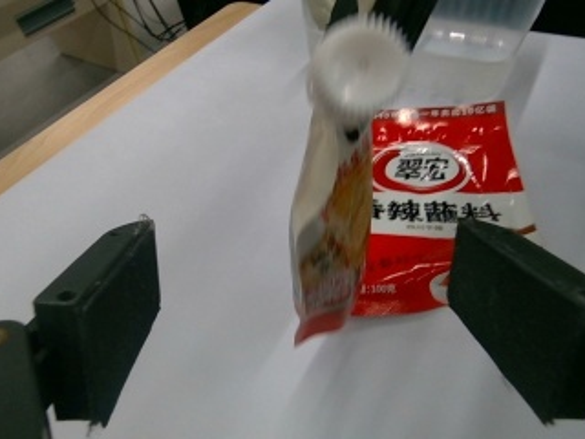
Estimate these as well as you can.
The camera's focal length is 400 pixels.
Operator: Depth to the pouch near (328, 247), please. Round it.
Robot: Looks like 0.16 meters.
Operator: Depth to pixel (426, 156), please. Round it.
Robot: Looks like 0.36 meters.
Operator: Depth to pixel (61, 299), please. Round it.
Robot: Looks like 0.07 meters.
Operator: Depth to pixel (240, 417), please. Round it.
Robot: Looks like 0.24 meters.
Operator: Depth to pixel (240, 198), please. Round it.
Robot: Looks like 0.35 meters.
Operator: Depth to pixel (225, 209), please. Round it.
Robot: Looks like 0.35 meters.
